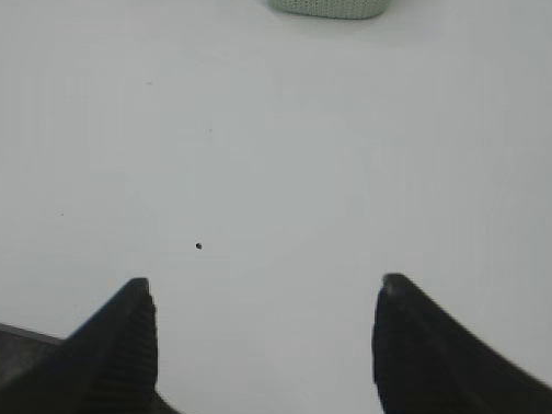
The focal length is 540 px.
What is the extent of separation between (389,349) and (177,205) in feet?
1.026

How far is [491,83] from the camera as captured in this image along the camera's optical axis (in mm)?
473

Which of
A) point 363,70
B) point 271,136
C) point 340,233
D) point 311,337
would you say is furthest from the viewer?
point 363,70

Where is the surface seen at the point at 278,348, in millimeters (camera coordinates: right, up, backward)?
(2, -89, -344)

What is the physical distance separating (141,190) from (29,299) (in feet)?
0.357

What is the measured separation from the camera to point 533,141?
17.21 inches

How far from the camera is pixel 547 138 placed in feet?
1.439

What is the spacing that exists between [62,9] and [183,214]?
28.7cm

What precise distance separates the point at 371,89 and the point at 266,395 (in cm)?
27.5

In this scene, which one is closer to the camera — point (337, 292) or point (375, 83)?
point (337, 292)

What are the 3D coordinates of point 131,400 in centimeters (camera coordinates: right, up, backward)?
(-2.7, -3.6, -10.2)

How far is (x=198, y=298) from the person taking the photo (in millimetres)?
363

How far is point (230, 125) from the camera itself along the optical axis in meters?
0.448

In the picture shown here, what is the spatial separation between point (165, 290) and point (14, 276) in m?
0.106

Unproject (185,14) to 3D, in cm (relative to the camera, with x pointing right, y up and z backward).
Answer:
(-9.0, 19.2, -52.9)

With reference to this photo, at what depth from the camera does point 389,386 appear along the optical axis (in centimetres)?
10.9

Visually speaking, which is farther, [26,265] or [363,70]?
[363,70]

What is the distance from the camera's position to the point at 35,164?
16.79 inches

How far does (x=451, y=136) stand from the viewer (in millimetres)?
440

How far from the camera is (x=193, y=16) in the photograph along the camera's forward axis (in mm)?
528

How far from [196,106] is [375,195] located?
0.562 feet

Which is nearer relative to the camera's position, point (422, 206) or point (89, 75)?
point (422, 206)

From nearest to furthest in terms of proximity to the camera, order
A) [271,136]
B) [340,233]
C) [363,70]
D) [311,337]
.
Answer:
[311,337] < [340,233] < [271,136] < [363,70]
